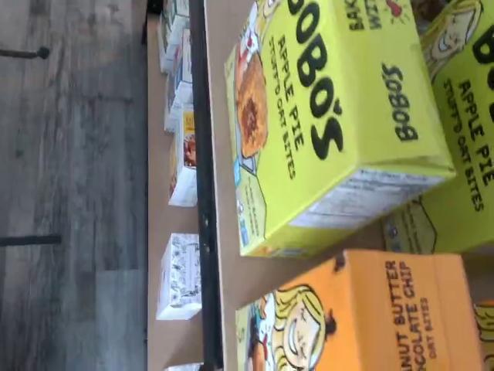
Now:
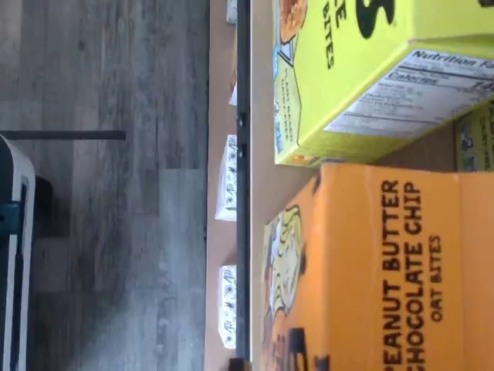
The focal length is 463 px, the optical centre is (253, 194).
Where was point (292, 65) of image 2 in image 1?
[256, 175]
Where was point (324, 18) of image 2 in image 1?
[284, 143]
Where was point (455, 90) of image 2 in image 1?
[386, 194]
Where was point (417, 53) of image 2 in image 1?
[361, 171]
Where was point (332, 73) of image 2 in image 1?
[294, 182]
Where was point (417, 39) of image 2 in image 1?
[362, 162]
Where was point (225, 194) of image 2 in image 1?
[169, 292]
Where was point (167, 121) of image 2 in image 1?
[106, 223]
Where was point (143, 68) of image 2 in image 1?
[81, 173]
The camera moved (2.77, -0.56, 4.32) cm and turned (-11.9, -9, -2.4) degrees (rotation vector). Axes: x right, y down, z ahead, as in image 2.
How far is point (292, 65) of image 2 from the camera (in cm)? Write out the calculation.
In image 1: (256, 175)
Lens distortion: small
Without the rotation = (256, 175) rotated by (11.9, 9, 2.4) degrees = (334, 77)
Parallax in x = 334 - 292 = 42 px
Pixels from centre = 334 - 253 = 81 px
Depth = (focal length · move right - pixels from centre · move ahead) / parallax = (463 · 2.77 - 81 · 4.32) / 42 = (1282.51 - 349.92) / 42 = 932.59 / 42 = 22.2 cm
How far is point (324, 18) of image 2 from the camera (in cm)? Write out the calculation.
In image 1: (284, 143)
Lens distortion: small
Without the rotation = (284, 143) rotated by (11.9, 9, 2.4) degrees = (366, 42)
Parallax in x = 366 - 324 = 42 px
Pixels from centre = 366 - 253 = 113 px
Depth = (focal length · move right - pixels from centre · move ahead) / parallax = (463 · 2.77 - 113 · 4.32) / 42 = (1282.51 - 488.16) / 42 = 794.35 / 42 = 18.9 cm
